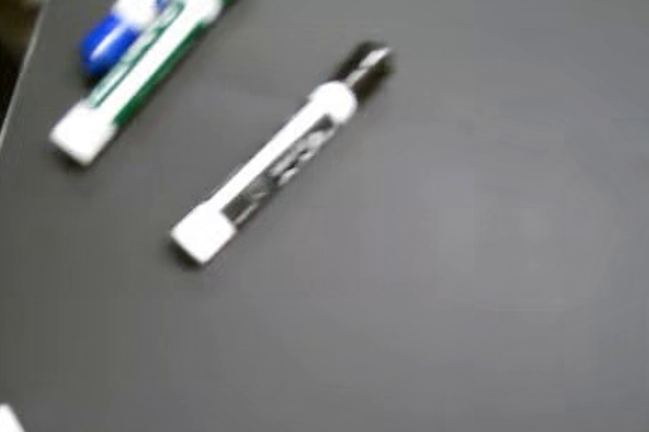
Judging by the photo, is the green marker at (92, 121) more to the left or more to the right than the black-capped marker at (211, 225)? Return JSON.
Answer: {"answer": "left"}
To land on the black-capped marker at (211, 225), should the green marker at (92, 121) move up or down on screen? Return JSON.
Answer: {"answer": "down"}
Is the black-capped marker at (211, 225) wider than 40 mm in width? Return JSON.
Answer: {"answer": false}
